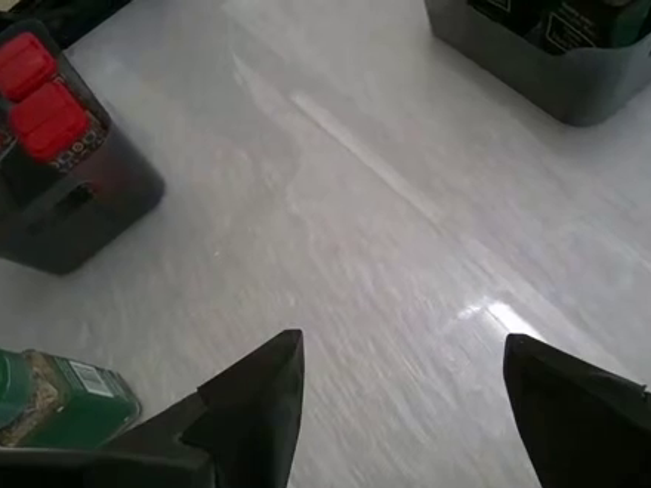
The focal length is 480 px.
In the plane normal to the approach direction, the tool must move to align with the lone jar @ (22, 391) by 20.0 cm to the left and 10.1 cm down.
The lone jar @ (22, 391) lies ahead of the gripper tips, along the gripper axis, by 12.7 cm.
